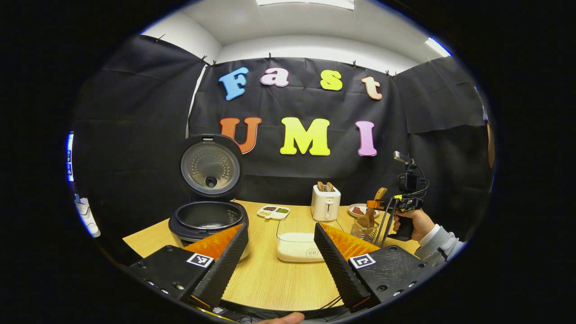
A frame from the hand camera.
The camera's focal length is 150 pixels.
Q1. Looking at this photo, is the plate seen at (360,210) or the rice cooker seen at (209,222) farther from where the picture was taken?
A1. The plate

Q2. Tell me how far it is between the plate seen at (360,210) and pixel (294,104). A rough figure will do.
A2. 85 cm

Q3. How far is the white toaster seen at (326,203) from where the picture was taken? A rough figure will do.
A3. 56 cm

